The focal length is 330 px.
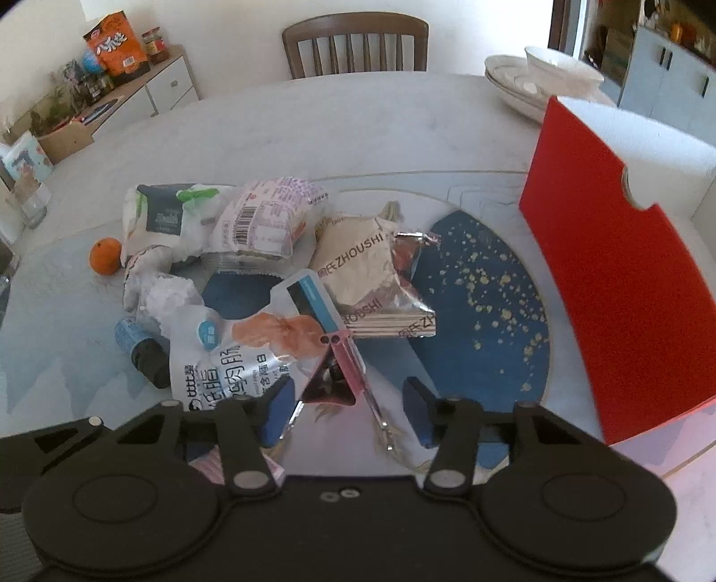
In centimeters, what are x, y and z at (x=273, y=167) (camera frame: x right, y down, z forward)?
(-7.9, -13.8, 30.8)

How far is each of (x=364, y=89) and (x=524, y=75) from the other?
233 mm

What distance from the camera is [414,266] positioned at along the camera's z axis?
0.223m

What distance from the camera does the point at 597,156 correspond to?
0.136 metres

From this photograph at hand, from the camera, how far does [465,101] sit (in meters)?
0.364

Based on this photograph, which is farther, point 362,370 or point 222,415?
point 362,370

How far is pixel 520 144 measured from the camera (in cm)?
30.4

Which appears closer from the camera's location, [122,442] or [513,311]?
[122,442]

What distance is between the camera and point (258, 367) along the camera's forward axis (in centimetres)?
18.0

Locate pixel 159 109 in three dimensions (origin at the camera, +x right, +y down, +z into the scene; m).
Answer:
(-0.560, -0.570, 0.727)

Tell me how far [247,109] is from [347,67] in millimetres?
718

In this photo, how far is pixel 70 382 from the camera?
0.198 metres

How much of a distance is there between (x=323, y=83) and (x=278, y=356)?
0.437 meters

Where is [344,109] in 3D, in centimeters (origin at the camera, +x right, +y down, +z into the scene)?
(-1.0, -24.5, 36.6)

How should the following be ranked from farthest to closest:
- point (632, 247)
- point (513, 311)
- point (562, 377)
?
point (513, 311) > point (562, 377) > point (632, 247)

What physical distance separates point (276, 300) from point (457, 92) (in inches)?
15.78

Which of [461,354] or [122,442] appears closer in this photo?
[122,442]

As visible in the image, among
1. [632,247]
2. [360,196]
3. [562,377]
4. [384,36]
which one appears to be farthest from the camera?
[384,36]

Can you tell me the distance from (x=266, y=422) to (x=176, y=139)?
463 mm

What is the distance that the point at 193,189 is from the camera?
0.224 meters

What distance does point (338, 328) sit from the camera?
0.185 metres

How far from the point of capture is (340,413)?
0.580 feet

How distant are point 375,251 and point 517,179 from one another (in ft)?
0.617
